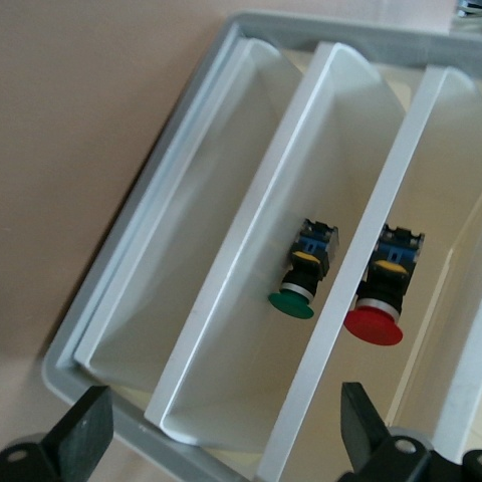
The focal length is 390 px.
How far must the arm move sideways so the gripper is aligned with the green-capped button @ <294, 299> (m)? right 0.042
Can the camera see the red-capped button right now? Yes
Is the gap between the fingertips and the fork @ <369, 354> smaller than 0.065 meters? No fork visible
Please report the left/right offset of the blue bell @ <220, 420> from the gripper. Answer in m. No blue bell in this image
